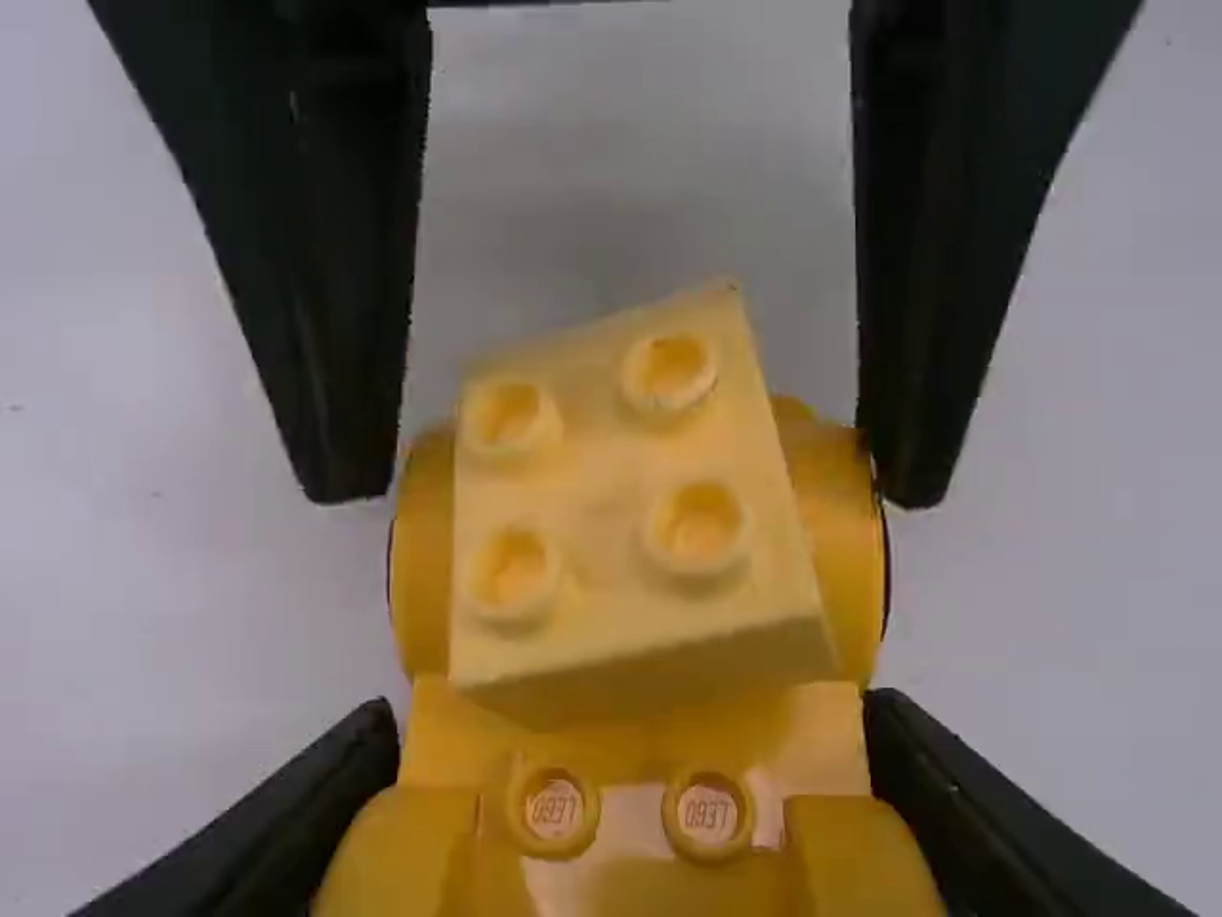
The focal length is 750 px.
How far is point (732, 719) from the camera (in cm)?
7.6
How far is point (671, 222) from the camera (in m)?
0.155
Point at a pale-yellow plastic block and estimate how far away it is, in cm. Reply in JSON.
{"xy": [634, 574], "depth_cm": 6.3}
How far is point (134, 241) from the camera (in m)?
0.155
